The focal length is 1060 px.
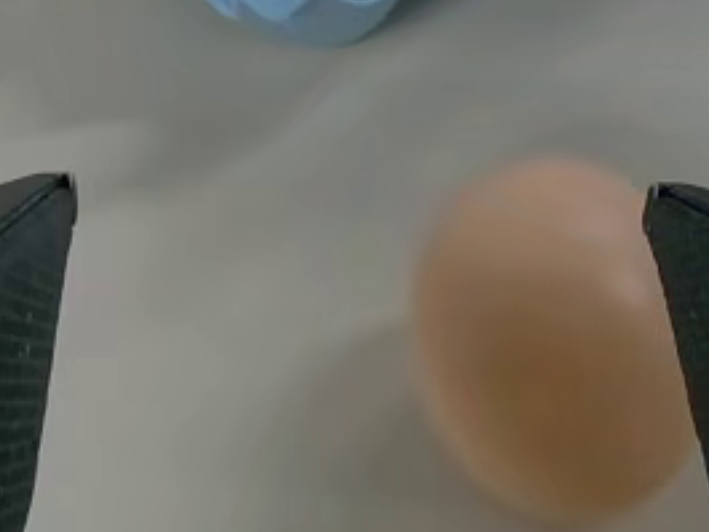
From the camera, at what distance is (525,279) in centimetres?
12.7

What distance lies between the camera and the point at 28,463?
0.088 m

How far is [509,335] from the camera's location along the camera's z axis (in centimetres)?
12.6

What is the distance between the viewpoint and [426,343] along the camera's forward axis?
0.449 ft

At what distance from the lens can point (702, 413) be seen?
9.7 centimetres

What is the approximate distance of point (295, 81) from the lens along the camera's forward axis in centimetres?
22.0

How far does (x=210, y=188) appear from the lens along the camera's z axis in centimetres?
20.3

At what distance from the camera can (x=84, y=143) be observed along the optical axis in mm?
220
